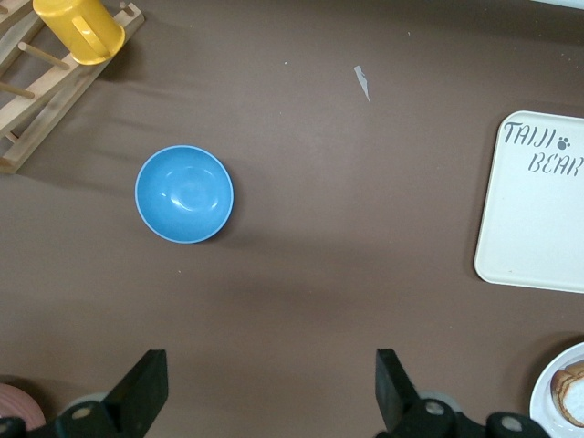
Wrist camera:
- left or right from the fingertips to the blue bowl at x=183, y=184: left
- jaw tip to the yellow cup at x=82, y=23 distance: 44.7 cm
- the blue bowl at x=183, y=184 distance along gripper axis: 36.7 cm
- Wrist-cam up/down from the gripper axis toward the blue bowl at x=183, y=184: up
